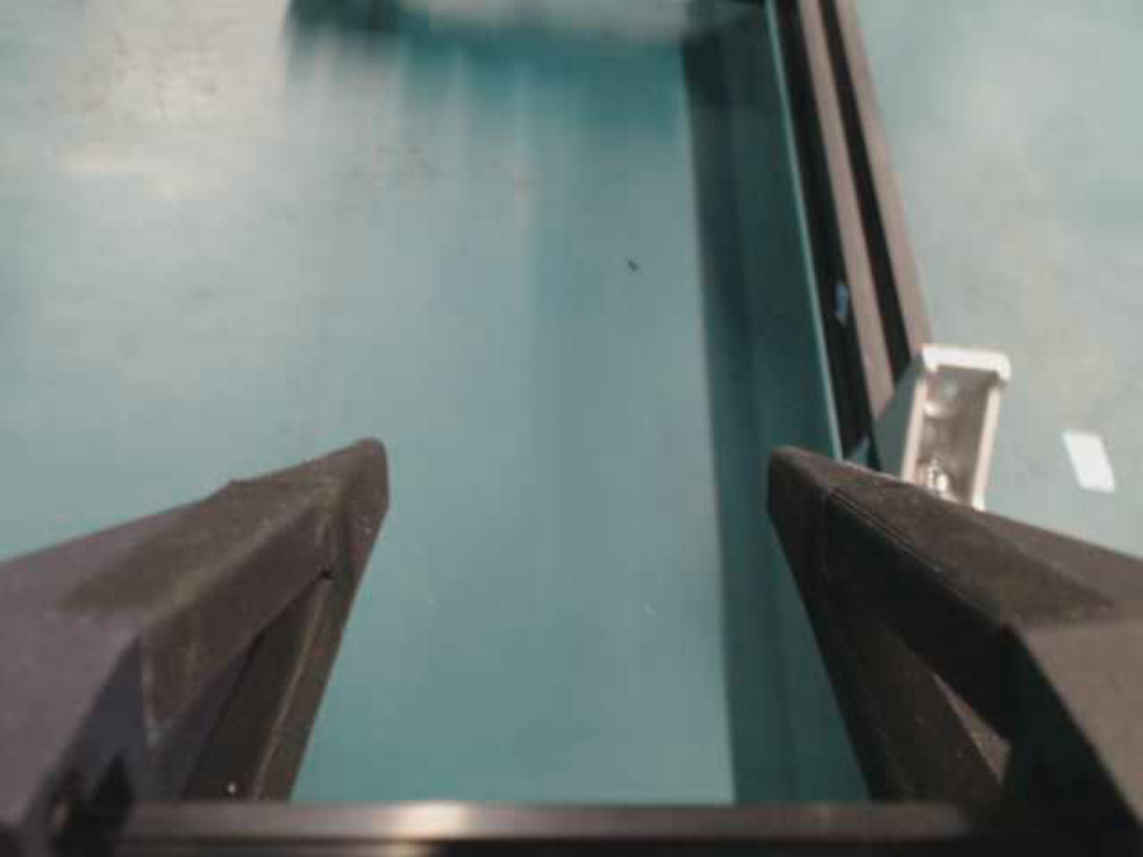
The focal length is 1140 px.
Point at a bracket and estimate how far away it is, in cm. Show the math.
Pixel: (947, 420)
Opposite edges: (886, 409), (994, 431)
Span in pixels = sqrt((994 - 886)^2 + (431 - 409)^2) = 110 px
True span ≈ 2.2 cm
Depth = focal length * true span / span in pixels = 1140 * 2.2 / 110 = 22.8 cm
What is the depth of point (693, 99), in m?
0.379
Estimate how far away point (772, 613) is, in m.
0.262
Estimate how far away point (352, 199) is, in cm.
32.5
